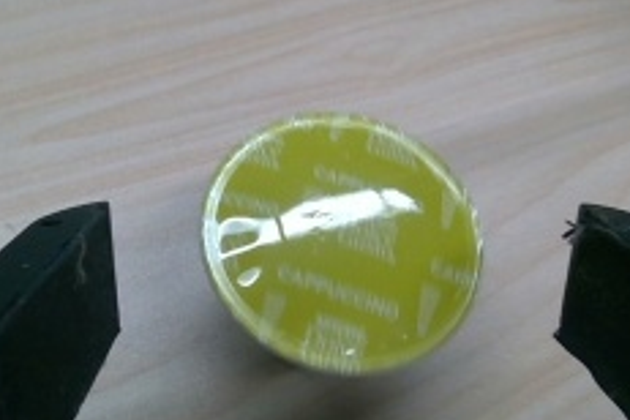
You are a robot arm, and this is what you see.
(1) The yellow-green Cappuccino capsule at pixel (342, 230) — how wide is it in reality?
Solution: Maybe 4.8 centimetres.
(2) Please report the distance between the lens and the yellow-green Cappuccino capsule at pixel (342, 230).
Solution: Estimated at 10.1 centimetres.
